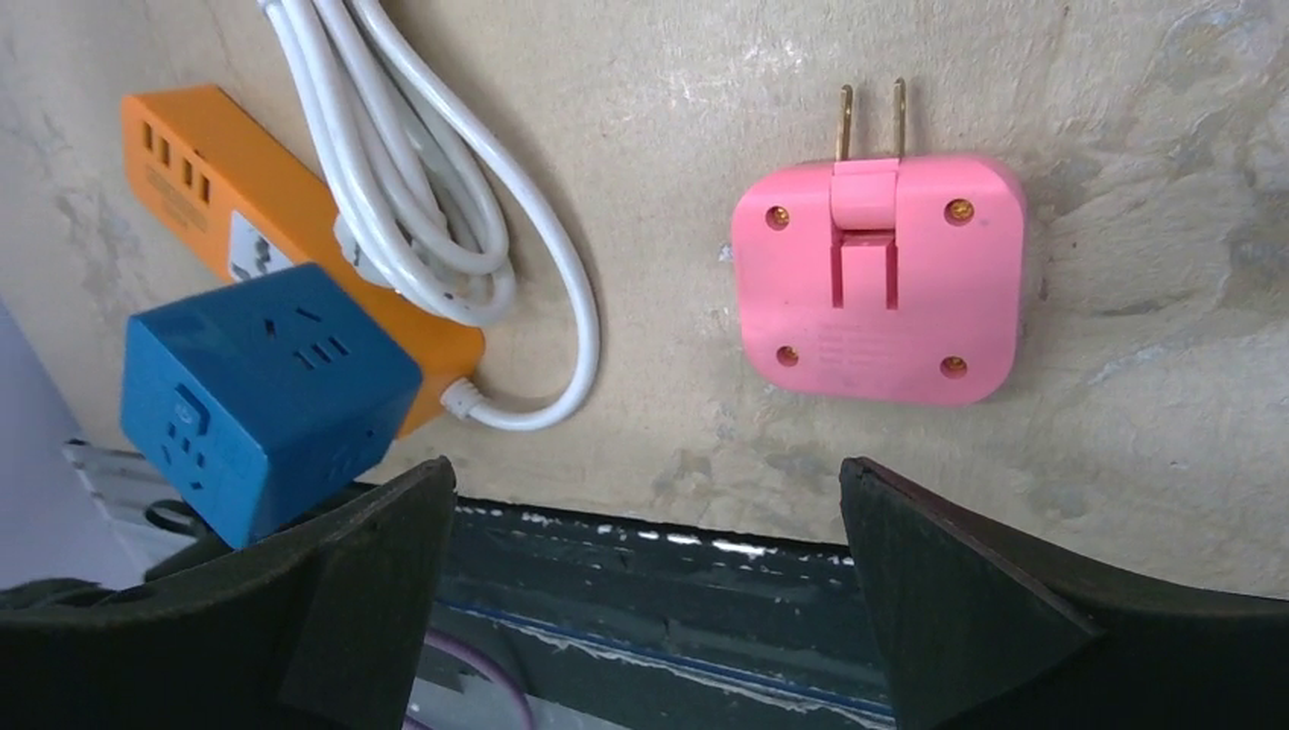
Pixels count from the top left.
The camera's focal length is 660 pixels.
<question>What is the 3D position of the pink plug relative to the camera, given as x, y, z in cm with axes x right, y down, z forward?</question>
<answer>(5.1, -3.0, 15.0)</answer>
